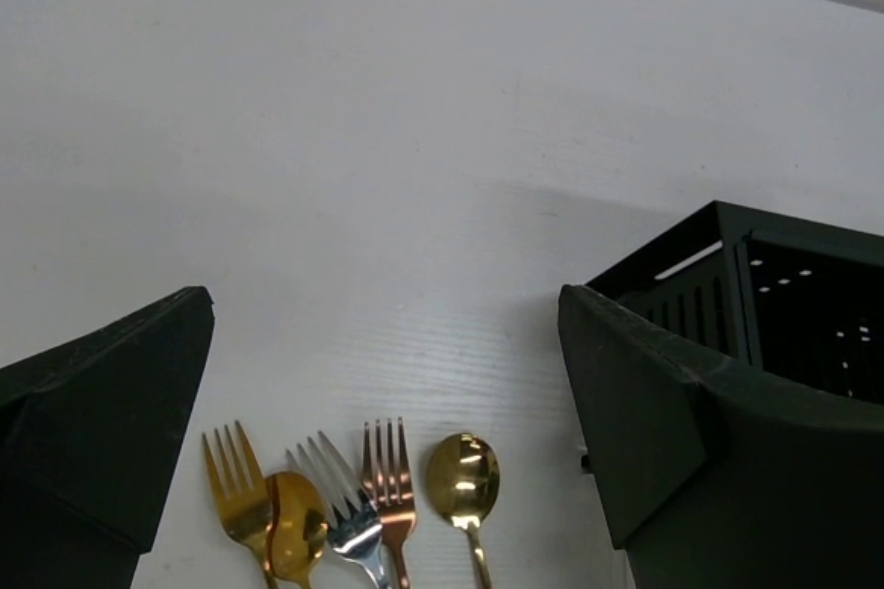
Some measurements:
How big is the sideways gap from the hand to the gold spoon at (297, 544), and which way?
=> 0.043 m left
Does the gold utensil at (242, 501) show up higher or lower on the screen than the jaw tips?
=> lower
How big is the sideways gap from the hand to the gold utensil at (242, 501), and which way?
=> 0.069 m left
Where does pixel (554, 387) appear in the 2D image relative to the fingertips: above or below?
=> below
